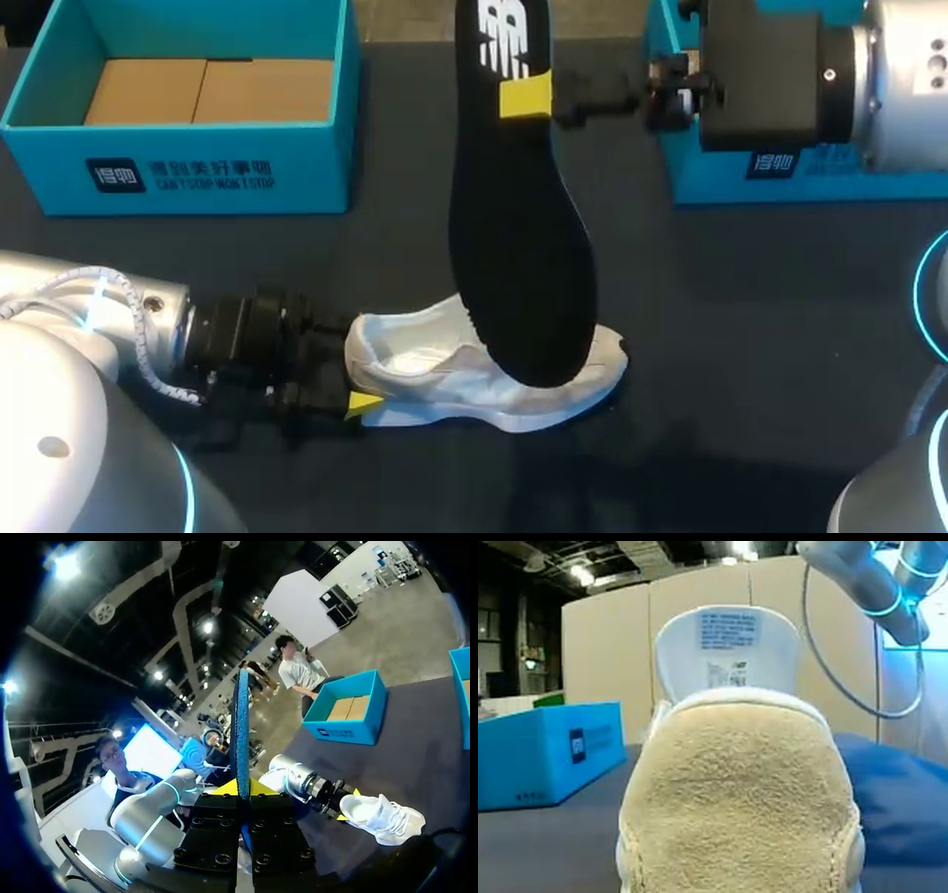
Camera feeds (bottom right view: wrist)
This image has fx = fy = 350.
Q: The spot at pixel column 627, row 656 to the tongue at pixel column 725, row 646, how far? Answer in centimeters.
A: It's about 258.5 cm.
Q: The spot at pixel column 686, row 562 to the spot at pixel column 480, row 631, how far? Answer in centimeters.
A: It's about 430.5 cm.
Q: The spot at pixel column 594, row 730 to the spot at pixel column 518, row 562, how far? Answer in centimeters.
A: It's about 702.6 cm.
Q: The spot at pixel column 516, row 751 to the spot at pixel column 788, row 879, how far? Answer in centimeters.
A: It's about 48.2 cm.
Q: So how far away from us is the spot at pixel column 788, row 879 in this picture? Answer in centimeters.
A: Roughly 7.2 cm from the viewpoint.
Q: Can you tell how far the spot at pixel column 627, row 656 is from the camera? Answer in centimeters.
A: Approximately 264.4 cm.
